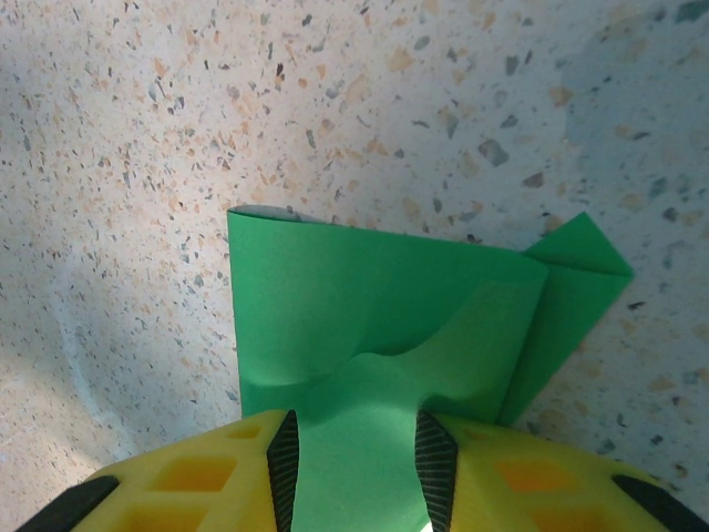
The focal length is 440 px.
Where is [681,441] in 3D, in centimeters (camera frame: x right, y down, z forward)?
(5.1, 2.7, 6.7)

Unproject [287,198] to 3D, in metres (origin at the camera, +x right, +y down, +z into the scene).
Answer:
(-0.015, -0.015, 0.093)

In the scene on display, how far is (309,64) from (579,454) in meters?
0.082

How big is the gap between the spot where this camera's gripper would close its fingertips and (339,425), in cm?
1.0

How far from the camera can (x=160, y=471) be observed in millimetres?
66

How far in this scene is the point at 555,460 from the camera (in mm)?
68

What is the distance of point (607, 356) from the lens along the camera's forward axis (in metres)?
0.069

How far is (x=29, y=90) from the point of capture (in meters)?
0.134

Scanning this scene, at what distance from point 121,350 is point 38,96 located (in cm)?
8.6

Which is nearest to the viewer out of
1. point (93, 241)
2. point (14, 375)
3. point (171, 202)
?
point (171, 202)

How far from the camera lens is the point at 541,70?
0.202ft

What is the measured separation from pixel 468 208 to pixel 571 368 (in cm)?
3.2

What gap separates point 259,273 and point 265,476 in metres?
0.046

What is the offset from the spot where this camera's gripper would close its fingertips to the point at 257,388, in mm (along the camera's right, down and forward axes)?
(-27, -4, 21)

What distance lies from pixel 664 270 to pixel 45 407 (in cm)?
25.6

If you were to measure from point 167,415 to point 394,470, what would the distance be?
90 millimetres

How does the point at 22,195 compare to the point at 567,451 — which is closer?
the point at 567,451

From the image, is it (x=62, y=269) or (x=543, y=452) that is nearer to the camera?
(x=543, y=452)

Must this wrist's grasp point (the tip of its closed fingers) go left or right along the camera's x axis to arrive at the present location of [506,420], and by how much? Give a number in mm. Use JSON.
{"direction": "right", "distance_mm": 27}

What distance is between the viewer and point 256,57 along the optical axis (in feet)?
0.283

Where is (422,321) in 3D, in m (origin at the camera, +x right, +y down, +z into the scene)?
(0.012, 0.010, 0.081)

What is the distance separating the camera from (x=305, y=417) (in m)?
0.107

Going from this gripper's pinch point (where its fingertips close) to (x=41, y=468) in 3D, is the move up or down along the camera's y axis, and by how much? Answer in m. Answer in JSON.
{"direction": "down", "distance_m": 0.078}

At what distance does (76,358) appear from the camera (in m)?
0.175

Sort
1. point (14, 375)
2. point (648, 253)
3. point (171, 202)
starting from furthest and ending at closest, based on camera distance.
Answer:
1. point (14, 375)
2. point (171, 202)
3. point (648, 253)

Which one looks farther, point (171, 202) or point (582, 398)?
point (171, 202)

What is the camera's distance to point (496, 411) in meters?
0.079
